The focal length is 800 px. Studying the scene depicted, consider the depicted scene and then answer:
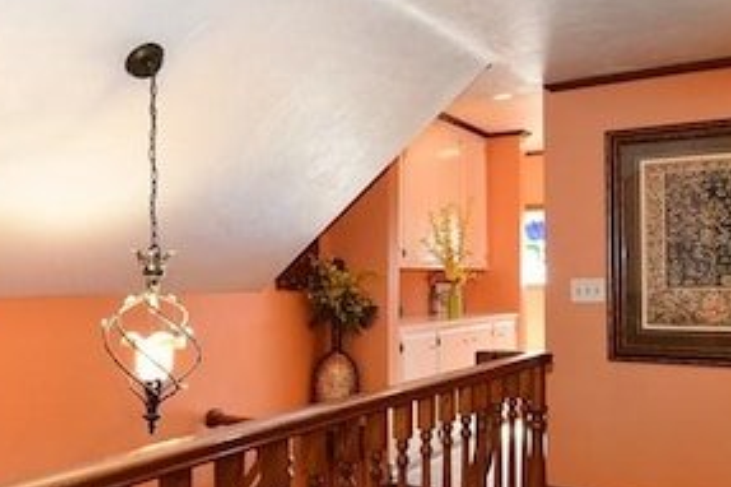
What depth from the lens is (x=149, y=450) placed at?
1368 millimetres

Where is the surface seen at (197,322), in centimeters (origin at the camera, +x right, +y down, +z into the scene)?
(-85, 40, 391)

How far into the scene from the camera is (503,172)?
6.47 meters

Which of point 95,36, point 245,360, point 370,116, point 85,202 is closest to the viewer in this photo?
point 95,36

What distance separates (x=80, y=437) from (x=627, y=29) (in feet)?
9.34

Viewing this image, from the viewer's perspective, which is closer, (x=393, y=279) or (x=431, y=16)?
(x=431, y=16)

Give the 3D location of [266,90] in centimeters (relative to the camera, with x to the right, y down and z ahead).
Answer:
(-36, -54, 284)

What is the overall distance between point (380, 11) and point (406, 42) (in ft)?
1.00

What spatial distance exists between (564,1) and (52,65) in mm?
1802

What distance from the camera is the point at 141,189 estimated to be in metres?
2.95

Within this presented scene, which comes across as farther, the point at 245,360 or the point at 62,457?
the point at 245,360

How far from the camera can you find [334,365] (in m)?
4.63

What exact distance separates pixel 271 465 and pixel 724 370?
9.34ft

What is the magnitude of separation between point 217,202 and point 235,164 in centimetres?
24

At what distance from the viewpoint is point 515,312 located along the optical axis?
667cm

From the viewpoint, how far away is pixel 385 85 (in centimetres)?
328

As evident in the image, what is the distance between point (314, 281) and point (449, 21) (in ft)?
6.43

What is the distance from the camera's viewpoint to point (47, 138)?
2.44m

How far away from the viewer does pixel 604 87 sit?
13.7 ft

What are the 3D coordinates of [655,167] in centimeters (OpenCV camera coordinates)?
(139, -37, 403)

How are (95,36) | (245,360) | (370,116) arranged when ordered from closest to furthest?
(95,36) < (370,116) < (245,360)

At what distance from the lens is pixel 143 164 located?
2833 mm
